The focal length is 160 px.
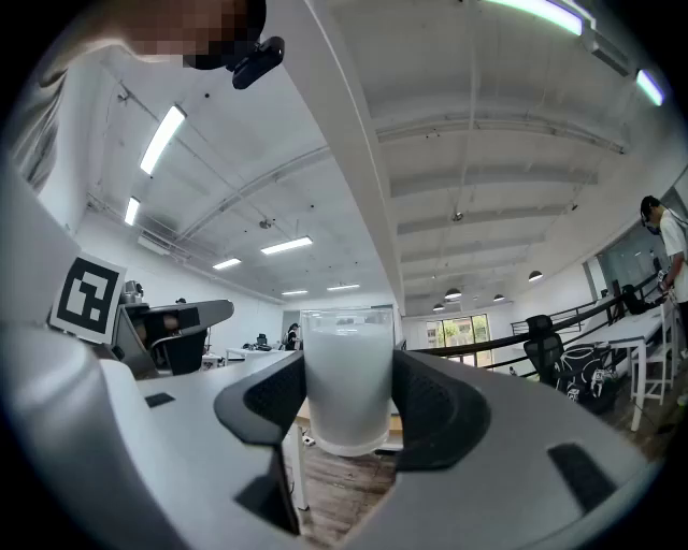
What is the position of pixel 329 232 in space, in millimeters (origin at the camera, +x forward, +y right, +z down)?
(4228, -450, -1090)

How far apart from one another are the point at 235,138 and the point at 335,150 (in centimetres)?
199.0

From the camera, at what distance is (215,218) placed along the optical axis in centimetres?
296.8

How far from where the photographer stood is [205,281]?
484.3cm

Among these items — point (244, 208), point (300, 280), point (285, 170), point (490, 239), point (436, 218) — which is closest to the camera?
point (285, 170)

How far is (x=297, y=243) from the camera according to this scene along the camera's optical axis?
301.1 centimetres

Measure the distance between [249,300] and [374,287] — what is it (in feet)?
17.811

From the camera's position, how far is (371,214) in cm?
136.4

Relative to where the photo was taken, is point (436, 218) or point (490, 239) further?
point (490, 239)

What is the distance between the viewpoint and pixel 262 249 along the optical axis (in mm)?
3225

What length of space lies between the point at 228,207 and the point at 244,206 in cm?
39.2

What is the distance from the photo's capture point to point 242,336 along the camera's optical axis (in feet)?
18.673

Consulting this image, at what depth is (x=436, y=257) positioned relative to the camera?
510.1 centimetres

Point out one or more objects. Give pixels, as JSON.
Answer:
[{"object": "frosted white cup", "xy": [346, 376]}]

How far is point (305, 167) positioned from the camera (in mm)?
2151

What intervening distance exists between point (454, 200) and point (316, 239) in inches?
142.17

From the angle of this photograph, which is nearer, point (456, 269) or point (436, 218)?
point (436, 218)

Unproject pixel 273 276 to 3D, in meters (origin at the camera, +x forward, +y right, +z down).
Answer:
(7.162, -3.373, 0.141)
